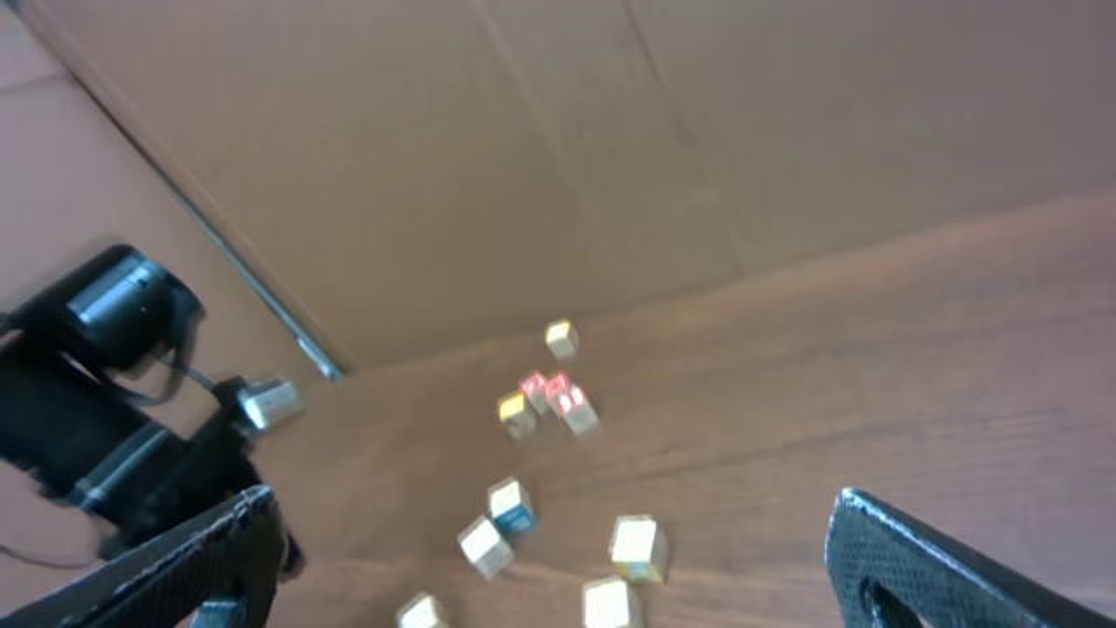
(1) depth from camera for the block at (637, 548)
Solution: 402 millimetres
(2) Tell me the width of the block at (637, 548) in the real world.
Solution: 42 millimetres
